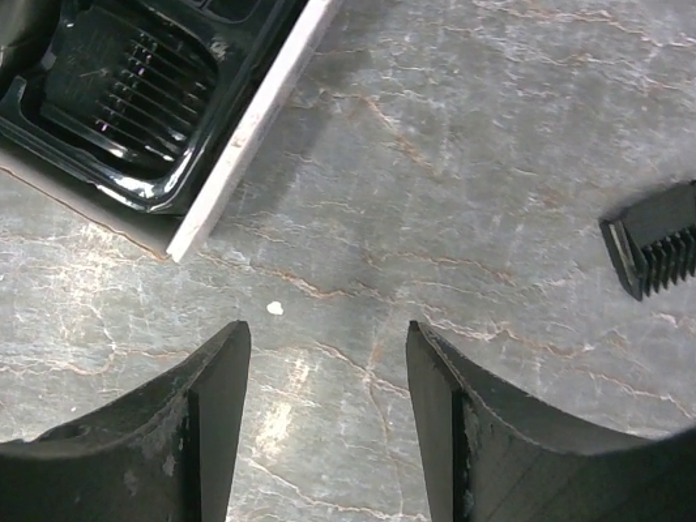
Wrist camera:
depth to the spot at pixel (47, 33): 7.0 inches
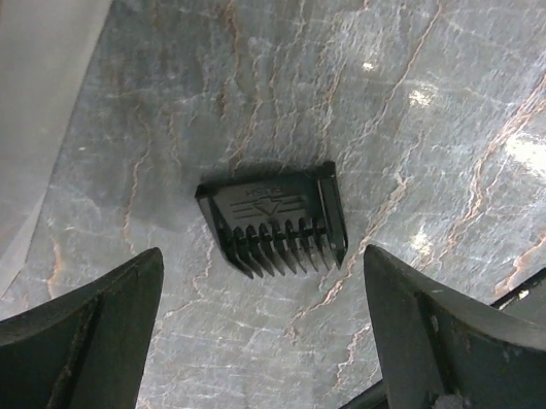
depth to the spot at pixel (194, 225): 6.3 inches
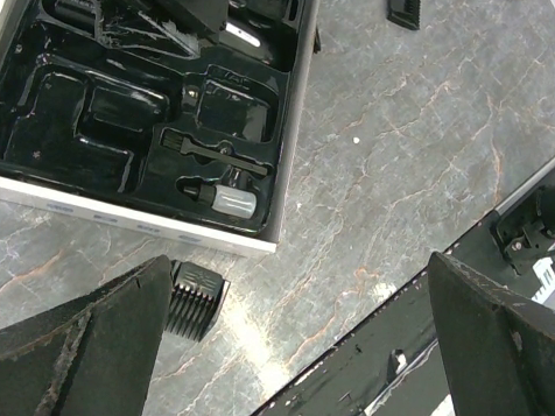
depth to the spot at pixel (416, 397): 17.0 inches
